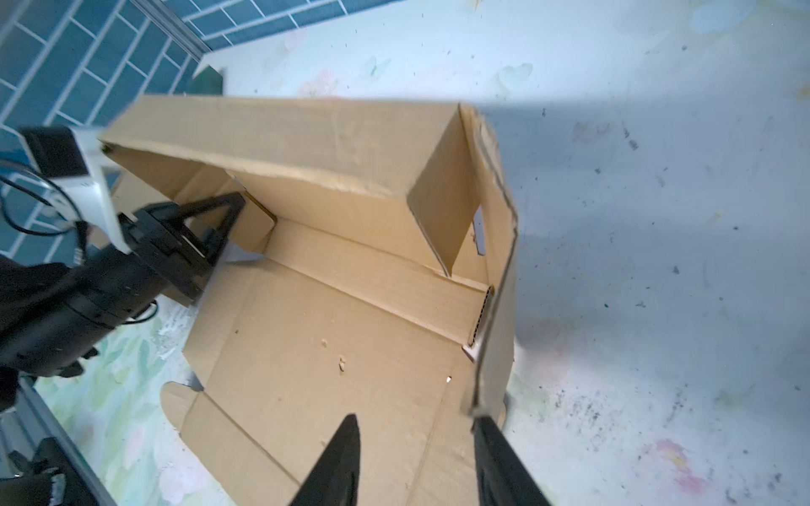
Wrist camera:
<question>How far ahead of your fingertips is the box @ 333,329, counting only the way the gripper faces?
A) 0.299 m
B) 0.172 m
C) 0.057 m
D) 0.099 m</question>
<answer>B) 0.172 m</answer>
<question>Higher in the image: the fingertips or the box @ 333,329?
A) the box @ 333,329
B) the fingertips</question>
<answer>A) the box @ 333,329</answer>
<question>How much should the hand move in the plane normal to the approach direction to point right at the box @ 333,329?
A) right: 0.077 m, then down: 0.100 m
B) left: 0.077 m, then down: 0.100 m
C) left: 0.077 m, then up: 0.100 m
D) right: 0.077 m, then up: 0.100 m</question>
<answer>B) left: 0.077 m, then down: 0.100 m</answer>
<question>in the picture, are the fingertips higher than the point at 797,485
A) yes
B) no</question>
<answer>A) yes</answer>
